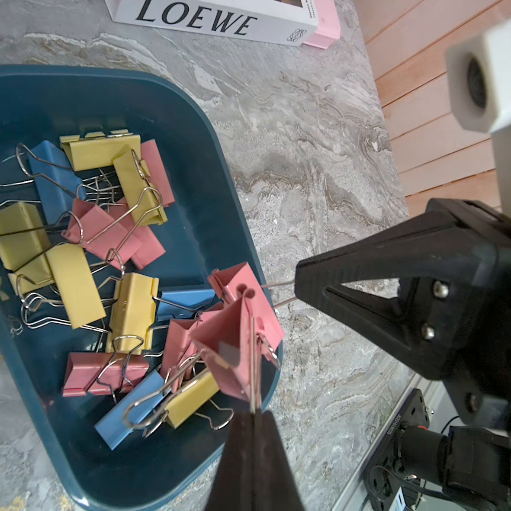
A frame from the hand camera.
Query: Suppose a toy car drives from the blue binder clip near 114,432 straight to the photo's right side. Does it have to cross the middle of the photo?
Result: Yes
Query: A crop window starts centred on the image; to move it farther from the yellow clip near 136,288, should it slide left or right?
Result: Right
